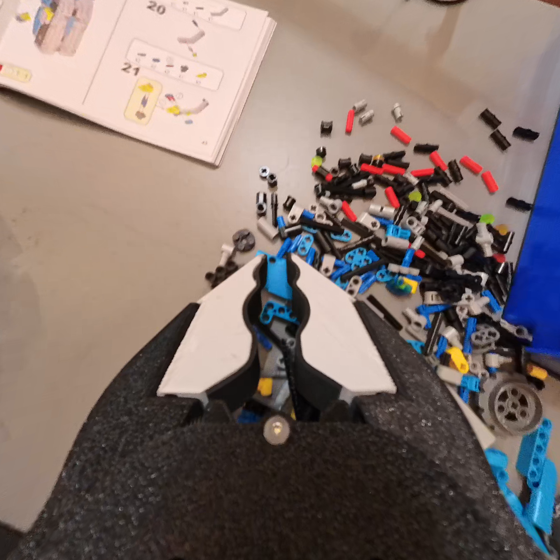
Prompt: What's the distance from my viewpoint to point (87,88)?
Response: Around 16.9 centimetres

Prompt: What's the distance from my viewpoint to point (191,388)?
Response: Around 6.4 centimetres

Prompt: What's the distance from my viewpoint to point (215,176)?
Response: Around 17.3 centimetres

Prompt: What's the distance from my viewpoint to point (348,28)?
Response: Around 18.4 centimetres

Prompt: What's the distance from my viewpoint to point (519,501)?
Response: Around 14.6 centimetres

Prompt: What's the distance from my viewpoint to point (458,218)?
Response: Around 16.7 centimetres

